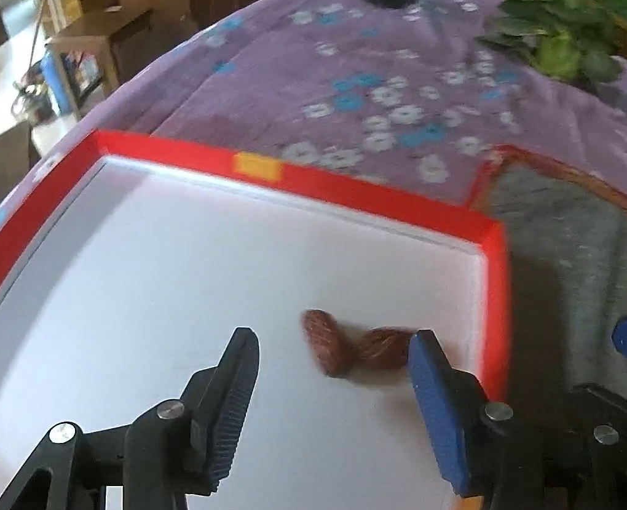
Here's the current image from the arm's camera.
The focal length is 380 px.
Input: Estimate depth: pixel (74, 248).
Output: That's 7.3 in.
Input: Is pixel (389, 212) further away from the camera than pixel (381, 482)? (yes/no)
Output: yes
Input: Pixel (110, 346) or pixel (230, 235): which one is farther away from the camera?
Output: Pixel (230, 235) is the farther one.
